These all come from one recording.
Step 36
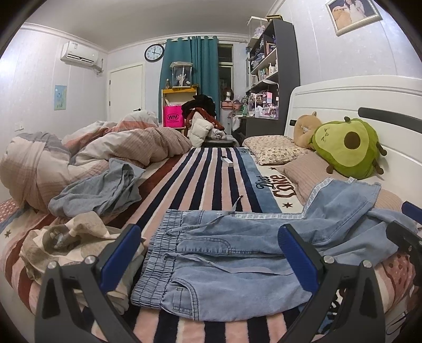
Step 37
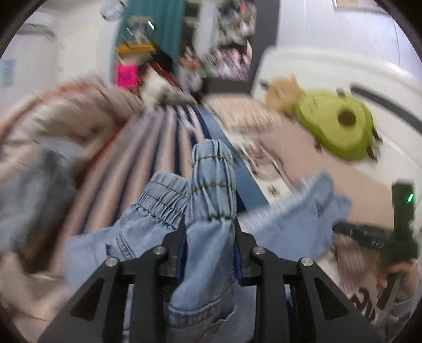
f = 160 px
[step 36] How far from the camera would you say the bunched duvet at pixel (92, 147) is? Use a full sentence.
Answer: The distance from the camera to the bunched duvet at pixel (92, 147) is 60.0 centimeters.
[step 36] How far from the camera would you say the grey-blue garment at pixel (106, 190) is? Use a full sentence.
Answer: The photo places the grey-blue garment at pixel (106, 190) at a depth of 41.8 centimeters.
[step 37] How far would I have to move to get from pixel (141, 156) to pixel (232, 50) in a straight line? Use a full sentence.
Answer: Taking depth into account, pixel (141, 156) and pixel (232, 50) are 193.6 centimeters apart.
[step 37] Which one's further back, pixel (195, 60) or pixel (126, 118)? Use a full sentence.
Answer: Of pixel (195, 60) and pixel (126, 118), the camera is farther from pixel (195, 60).
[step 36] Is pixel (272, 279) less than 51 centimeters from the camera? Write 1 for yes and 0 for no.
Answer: 1
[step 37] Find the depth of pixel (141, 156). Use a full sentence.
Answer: Measured from the camera, pixel (141, 156) is 49.9 centimeters away.
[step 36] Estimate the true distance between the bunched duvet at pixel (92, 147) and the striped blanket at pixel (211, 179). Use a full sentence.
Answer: The real-world distance between the bunched duvet at pixel (92, 147) and the striped blanket at pixel (211, 179) is approximately 58.7 centimeters.
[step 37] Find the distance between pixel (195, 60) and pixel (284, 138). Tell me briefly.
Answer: Straight-line distance, pixel (195, 60) to pixel (284, 138): 251.2 centimeters.
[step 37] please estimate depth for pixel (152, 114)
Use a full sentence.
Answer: The camera depth at pixel (152, 114) is 94.9 centimeters.
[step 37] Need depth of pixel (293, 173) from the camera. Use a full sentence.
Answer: The photo places pixel (293, 173) at a depth of 43.7 centimeters.
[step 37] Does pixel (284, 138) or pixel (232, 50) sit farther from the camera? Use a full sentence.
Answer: Of pixel (284, 138) and pixel (232, 50), the one farther from the camera is pixel (232, 50).
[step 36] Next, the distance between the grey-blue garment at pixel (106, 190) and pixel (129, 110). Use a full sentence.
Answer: The real-world distance between the grey-blue garment at pixel (106, 190) and pixel (129, 110) is approximately 312.6 centimeters.
